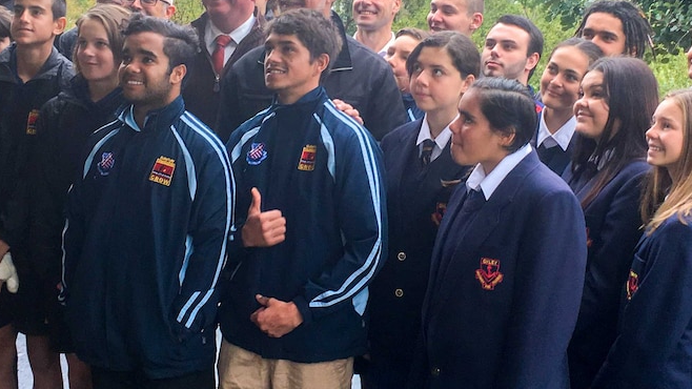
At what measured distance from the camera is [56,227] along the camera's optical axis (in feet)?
11.3

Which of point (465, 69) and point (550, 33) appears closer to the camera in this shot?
point (465, 69)

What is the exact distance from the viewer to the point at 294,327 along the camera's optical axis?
9.71ft

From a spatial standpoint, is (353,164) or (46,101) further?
(46,101)

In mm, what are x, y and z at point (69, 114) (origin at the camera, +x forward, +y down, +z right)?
(3452, -347, -1193)

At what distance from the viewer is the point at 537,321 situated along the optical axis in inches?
97.1

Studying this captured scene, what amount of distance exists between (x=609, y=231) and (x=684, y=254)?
1.08 feet

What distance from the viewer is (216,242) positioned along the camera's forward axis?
9.85 ft

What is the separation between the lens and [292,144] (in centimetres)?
310

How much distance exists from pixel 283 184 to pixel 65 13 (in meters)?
1.60

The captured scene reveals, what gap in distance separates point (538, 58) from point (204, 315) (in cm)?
235

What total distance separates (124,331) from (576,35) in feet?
9.03

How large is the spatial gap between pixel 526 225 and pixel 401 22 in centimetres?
2187

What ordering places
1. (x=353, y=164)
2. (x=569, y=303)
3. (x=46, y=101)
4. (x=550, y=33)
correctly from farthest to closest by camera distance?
1. (x=550, y=33)
2. (x=46, y=101)
3. (x=353, y=164)
4. (x=569, y=303)

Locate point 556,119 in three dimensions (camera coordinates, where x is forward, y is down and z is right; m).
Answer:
(3.49, -0.32, 0.89)

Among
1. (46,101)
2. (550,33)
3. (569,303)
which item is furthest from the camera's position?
(550,33)

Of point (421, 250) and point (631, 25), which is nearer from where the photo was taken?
point (421, 250)

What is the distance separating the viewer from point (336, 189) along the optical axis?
303cm

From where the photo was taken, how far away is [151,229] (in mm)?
2964

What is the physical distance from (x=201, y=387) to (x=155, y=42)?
136 cm

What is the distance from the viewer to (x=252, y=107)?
11.8ft

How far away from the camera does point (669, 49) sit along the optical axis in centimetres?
788

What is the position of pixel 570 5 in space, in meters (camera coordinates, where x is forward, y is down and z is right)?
(8.77, -2.02, 2.39)
